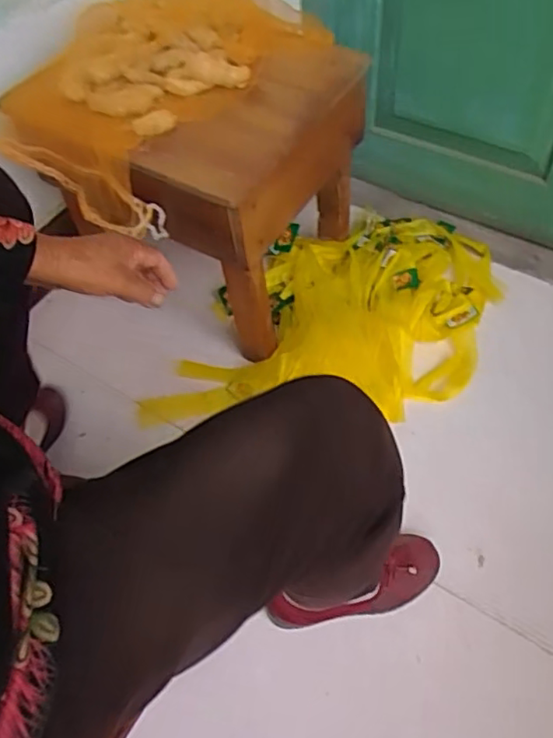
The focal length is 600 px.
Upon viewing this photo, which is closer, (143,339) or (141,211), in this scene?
(141,211)

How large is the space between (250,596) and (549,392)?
779 millimetres

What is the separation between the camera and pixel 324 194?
3.455 feet

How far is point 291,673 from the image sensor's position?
2.550ft

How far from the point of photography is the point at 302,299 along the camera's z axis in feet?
3.471

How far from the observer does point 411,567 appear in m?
0.783

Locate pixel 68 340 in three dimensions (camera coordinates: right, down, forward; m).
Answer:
(-0.370, -0.052, 1.102)

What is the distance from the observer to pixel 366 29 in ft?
3.584

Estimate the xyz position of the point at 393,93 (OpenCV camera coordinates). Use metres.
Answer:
(0.227, -0.536, 1.149)

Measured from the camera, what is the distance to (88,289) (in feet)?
1.773

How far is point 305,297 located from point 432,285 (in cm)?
22.5

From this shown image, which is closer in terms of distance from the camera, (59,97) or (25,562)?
(25,562)

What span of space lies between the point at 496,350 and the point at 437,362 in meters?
0.130

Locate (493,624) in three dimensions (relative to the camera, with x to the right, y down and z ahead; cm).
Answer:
(28.5, 33.5, 78.0)

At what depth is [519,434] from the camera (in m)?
0.971

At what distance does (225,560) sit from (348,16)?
40.78 inches

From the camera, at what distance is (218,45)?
0.875m

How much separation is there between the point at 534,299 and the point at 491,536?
1.537 ft

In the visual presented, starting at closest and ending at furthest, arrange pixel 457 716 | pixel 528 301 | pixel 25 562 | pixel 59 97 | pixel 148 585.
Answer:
pixel 25 562 → pixel 148 585 → pixel 457 716 → pixel 59 97 → pixel 528 301

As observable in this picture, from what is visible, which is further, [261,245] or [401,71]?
[401,71]

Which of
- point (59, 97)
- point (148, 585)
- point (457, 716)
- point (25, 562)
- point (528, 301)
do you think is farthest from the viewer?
point (528, 301)

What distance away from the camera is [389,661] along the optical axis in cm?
77.8

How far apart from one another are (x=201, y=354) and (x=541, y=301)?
0.632 m
